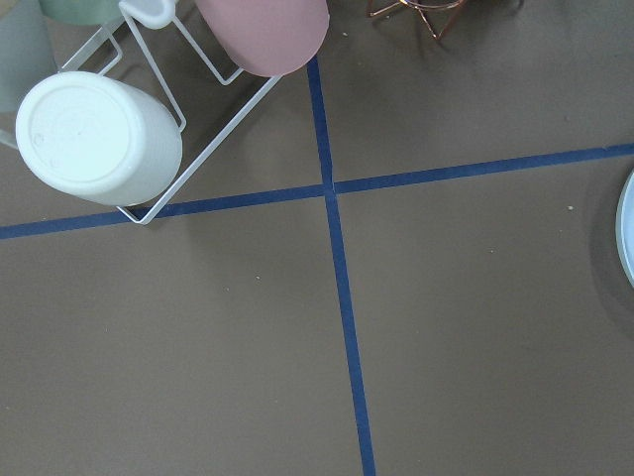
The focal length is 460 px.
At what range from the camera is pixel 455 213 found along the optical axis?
376 mm

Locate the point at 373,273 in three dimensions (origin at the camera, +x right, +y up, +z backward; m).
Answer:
(0.046, -0.026, -0.371)

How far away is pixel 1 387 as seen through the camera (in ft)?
1.18

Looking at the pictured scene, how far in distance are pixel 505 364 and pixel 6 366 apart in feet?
1.30

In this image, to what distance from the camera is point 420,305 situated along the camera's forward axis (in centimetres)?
37.1

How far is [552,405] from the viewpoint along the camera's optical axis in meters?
0.37

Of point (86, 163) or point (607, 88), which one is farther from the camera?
point (607, 88)

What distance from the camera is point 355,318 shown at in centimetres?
36.9

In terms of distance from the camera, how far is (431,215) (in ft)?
1.23

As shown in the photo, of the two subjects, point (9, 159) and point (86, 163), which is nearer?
point (86, 163)

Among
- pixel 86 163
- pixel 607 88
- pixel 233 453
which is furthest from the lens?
pixel 607 88

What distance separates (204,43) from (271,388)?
0.926 ft

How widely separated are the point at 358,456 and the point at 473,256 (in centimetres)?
18.4

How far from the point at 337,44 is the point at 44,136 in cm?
25.0

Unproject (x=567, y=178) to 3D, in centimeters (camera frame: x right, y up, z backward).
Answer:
(20.6, 5.1, -38.0)

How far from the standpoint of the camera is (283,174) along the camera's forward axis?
0.37 m

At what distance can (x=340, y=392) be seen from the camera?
0.37m

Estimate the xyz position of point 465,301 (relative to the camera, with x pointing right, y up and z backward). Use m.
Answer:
(0.119, -0.049, -0.372)

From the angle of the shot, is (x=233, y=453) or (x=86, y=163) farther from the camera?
(x=233, y=453)

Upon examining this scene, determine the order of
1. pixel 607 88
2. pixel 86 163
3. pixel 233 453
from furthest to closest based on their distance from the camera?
pixel 607 88
pixel 233 453
pixel 86 163

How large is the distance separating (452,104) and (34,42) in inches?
11.78

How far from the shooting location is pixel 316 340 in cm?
36.7

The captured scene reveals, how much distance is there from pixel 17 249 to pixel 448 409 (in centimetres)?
36.5
